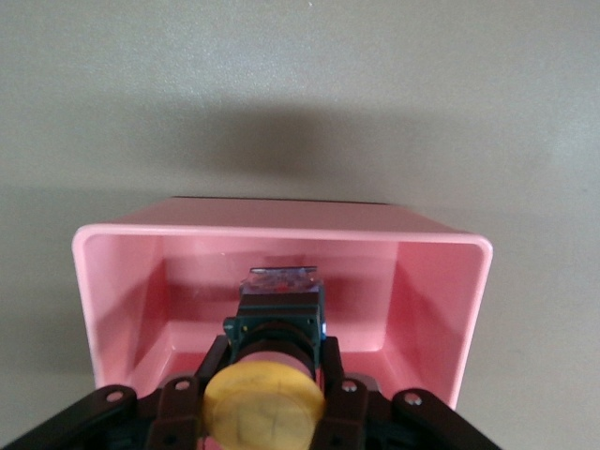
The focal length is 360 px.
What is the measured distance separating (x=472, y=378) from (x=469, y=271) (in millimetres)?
141

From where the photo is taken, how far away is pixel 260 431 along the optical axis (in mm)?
104

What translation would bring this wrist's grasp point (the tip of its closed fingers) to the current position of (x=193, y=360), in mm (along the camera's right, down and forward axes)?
(-52, 18, 45)

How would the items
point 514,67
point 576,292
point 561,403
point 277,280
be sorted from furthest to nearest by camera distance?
point 561,403, point 576,292, point 514,67, point 277,280

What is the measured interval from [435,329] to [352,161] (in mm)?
92

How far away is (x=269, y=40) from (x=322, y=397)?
15.3cm

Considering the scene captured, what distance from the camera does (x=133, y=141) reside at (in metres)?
0.177

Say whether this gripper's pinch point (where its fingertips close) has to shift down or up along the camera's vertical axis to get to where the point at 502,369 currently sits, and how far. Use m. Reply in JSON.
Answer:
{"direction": "down", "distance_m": 0.037}

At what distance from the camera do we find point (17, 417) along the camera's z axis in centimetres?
21.9

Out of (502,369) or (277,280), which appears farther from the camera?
(502,369)

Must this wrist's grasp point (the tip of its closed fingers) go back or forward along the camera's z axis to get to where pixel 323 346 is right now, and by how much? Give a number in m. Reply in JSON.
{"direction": "back", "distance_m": 0.018}

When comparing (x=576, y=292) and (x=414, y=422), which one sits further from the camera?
(x=576, y=292)

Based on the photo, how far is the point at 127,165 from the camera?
0.180 metres

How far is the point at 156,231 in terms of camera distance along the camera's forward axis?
123 mm

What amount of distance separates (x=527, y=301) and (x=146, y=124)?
24.5cm

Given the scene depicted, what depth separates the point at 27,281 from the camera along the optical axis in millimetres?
194

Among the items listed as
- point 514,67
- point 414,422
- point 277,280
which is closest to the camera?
point 414,422

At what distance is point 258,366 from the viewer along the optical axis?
10.6 cm

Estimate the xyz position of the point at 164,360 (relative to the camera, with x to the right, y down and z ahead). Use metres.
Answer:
(-0.076, 0.074, 0.199)

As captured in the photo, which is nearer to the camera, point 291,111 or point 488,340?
point 291,111

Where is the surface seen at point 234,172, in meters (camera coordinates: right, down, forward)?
(-0.035, -0.027, 0.186)

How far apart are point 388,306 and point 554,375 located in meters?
0.139

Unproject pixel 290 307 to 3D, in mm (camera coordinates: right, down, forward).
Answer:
(-5, 31, 141)

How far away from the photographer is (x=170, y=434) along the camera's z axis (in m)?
0.087

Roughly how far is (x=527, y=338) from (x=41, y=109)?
308 mm

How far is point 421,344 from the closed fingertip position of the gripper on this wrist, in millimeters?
72

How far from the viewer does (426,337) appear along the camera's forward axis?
0.574ft
